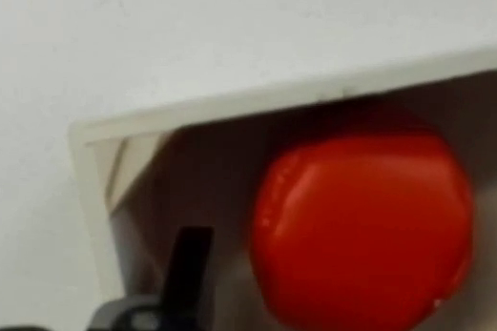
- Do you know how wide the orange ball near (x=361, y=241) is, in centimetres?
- From the image, the width of the orange ball near (x=361, y=241) is estimated at 5.2 cm.
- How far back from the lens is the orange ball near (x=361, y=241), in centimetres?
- The orange ball near (x=361, y=241) has a depth from the camera of 14.9 cm.
